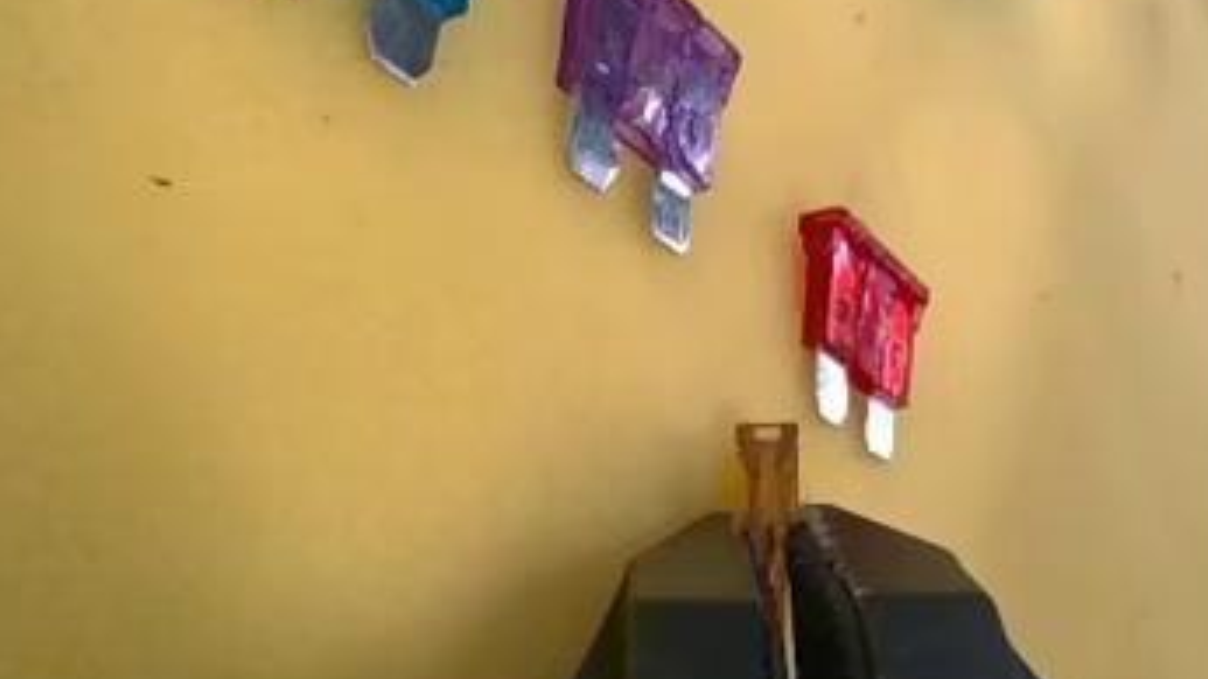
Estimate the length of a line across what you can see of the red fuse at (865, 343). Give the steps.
True span ≈ 2.1 cm
Endpoints: (862, 227), (869, 448)
Span in pixels = sqrt((869 - 862)^2 + (448 - 227)^2) = 221 px
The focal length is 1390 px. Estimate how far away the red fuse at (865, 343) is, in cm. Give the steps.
Distance = focal length * true span / span in pixels = 1390 * 2.1 / 221 = 13.2 cm
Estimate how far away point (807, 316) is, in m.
0.13
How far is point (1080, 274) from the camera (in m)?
0.21
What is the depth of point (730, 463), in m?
0.11
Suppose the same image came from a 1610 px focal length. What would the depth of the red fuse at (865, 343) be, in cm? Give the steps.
Distance = focal length * true span / span in pixels = 1610 * 2.1 / 221 = 15.3 cm
